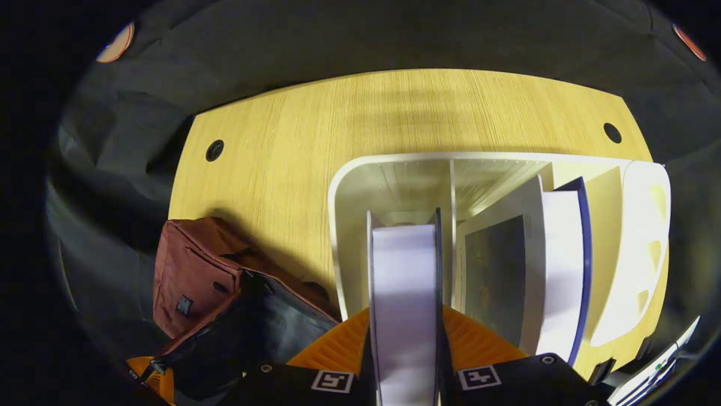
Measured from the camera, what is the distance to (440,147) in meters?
0.350

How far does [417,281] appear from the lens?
0.109m

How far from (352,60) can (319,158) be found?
8.25 inches

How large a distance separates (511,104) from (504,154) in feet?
0.947

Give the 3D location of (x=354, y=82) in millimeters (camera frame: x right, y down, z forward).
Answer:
(-20, -262, 412)

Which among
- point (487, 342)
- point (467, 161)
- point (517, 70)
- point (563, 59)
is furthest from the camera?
point (517, 70)

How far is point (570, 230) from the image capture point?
8.5 centimetres

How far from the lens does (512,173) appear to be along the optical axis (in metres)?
0.179

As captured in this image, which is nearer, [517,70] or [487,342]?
[487,342]

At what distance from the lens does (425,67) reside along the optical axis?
0.375 meters

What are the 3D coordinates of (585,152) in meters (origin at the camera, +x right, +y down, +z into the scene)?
(0.406, -0.113, 0.290)

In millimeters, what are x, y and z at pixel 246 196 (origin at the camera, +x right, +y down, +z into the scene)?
(-213, -15, 415)

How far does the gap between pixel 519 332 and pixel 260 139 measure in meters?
0.494

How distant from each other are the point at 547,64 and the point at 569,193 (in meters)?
0.417

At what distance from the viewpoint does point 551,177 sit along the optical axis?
0.154 meters

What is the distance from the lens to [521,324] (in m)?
0.097

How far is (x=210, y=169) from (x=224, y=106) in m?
0.184

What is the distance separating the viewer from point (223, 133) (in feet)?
1.510

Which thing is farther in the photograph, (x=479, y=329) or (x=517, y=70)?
(x=517, y=70)

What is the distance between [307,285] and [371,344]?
10.53 inches

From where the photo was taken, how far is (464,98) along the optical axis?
0.359 m

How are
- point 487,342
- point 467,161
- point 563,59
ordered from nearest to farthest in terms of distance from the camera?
1. point 487,342
2. point 467,161
3. point 563,59

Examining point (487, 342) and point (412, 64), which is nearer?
point (487, 342)
